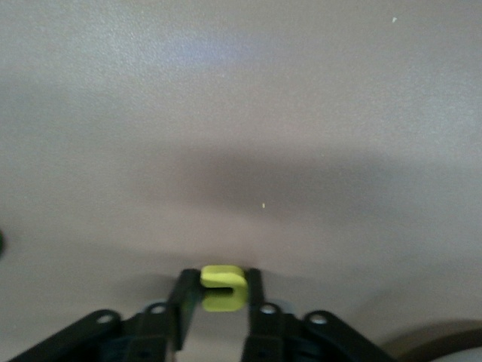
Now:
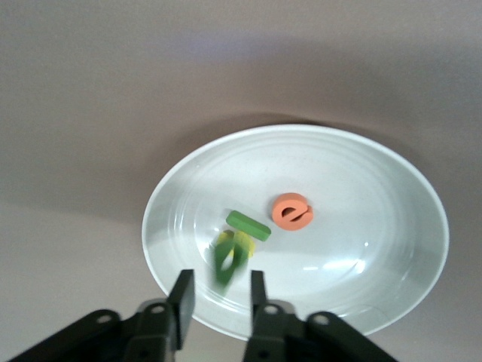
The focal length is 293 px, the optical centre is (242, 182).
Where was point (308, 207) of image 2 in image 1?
out of view
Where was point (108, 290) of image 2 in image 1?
out of view
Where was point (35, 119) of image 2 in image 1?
[222, 323]
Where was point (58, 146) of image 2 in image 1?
[235, 351]
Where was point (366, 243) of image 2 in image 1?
out of view
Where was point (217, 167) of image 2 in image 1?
out of view
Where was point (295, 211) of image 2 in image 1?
out of view
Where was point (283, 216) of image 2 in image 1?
out of view
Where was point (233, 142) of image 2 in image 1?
out of view
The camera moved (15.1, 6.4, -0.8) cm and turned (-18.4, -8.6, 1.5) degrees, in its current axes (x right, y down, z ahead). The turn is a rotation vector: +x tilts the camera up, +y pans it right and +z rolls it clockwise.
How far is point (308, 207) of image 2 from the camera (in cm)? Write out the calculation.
Match in image 1: out of view, so can't triangulate
Depth: about 19.5 cm
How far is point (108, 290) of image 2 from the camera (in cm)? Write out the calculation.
Match in image 1: out of view, so can't triangulate
Depth: about 27.5 cm
